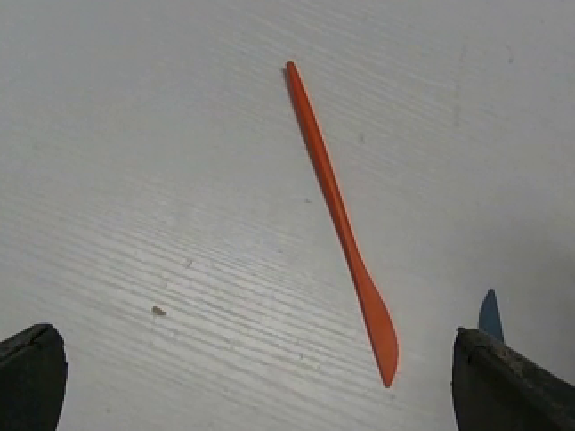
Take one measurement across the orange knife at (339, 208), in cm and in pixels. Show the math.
True size: about 18.4 cm
Endpoints: (291, 60), (394, 373)
Size in the image = sqrt((394 - 291)^2 + (373 - 60)^2) = 330 px
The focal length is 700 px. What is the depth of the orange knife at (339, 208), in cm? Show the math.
Depth = focal length * true size / size in the image = 700 * 18.4 / 330 = 39.0 cm
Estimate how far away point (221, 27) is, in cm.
39.7
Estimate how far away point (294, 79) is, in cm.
39.6
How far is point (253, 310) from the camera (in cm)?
36.3
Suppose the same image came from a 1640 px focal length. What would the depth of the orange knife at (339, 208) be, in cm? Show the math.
Depth = focal length * true size / size in the image = 1640 * 18.4 / 330 = 91.4 cm
